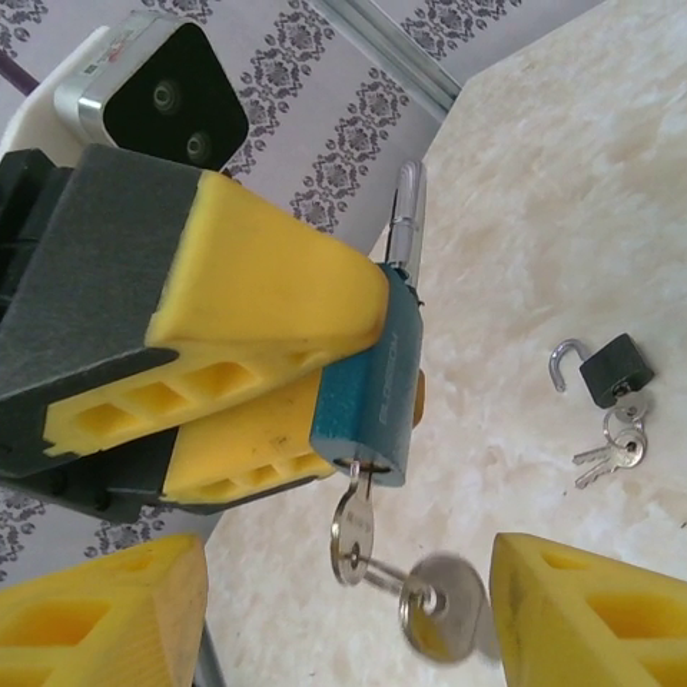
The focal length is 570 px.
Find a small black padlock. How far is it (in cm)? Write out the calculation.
Position in the image: (617, 371)
Opposite edges: (589, 388), (641, 355)
Apparent size = √((641 - 589)² + (388 - 355)²) = 62 px
Actual size ≈ 3.0 cm
Distance from the camera = focal length × actual size / apparent size = 570 × 3.0 / 62 = 27.6 cm
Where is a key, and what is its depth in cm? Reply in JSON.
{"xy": [352, 521], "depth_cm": 10.5}
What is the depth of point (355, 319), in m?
0.09
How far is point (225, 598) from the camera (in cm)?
54.4
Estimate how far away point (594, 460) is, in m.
0.28
